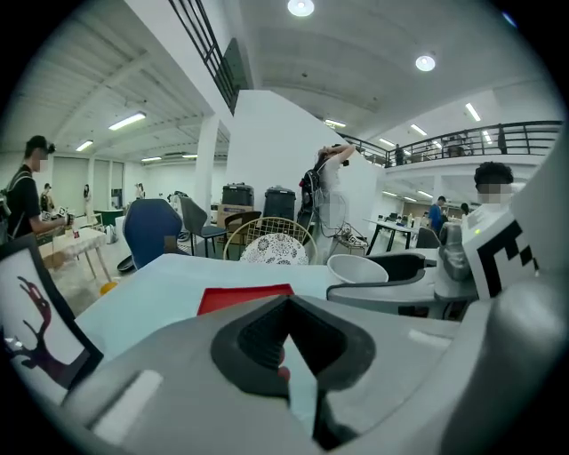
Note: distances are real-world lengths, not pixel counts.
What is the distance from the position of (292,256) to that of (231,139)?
3.158m

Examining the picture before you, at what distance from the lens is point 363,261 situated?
0.168 m

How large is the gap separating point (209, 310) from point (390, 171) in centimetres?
635.2

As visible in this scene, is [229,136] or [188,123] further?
[229,136]

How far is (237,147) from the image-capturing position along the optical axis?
269.7 centimetres

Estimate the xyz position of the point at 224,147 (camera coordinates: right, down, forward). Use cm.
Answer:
(-209.3, -278.1, 390.7)

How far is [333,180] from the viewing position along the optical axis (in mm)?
1263

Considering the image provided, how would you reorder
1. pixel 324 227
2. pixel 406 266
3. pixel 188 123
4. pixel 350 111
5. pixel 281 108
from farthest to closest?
pixel 350 111, pixel 281 108, pixel 188 123, pixel 324 227, pixel 406 266

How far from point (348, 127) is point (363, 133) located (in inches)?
32.38

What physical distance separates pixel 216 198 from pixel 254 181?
9.156 ft

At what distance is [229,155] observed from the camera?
2.709 m

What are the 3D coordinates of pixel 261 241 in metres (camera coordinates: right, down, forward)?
(-0.164, 0.083, 0.886)

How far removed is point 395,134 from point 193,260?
864.9cm

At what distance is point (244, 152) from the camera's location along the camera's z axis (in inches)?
107.63

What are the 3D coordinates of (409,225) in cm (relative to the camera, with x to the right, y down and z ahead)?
(170.4, -5.1, 148.0)

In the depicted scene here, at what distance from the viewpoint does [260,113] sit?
2571 mm

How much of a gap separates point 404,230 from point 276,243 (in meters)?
1.621

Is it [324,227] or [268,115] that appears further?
[268,115]

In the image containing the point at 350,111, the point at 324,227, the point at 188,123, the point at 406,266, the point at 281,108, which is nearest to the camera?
the point at 406,266

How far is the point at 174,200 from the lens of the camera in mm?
3819

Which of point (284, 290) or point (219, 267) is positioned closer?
point (284, 290)

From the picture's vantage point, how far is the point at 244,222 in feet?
5.433

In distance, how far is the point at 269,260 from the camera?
0.797 m
